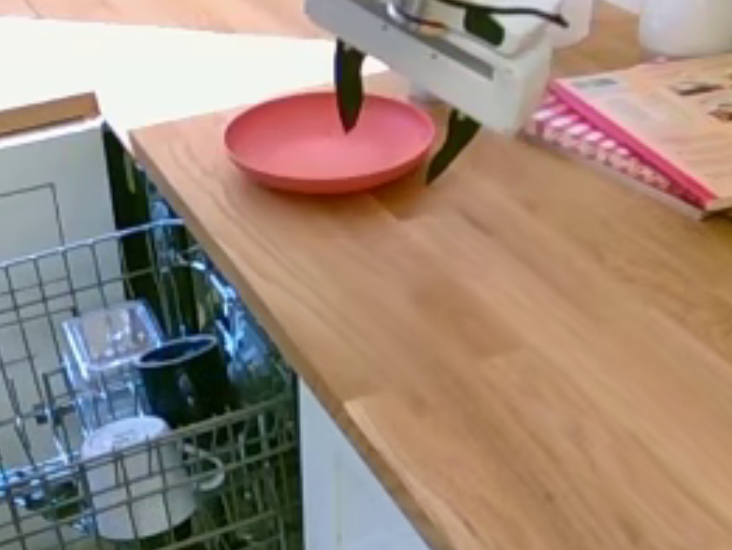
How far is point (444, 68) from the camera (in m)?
0.800
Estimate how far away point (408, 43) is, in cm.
81.0
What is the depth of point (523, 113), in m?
0.783
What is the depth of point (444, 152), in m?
0.863
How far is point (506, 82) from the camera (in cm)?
76.1
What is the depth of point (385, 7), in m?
0.807
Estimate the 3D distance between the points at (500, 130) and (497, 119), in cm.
0.9
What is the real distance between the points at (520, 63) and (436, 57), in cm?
7.2
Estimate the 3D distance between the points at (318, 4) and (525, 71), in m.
0.184
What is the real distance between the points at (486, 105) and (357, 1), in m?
0.128
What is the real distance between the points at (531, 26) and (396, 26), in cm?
11.3
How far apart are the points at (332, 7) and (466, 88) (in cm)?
12.8
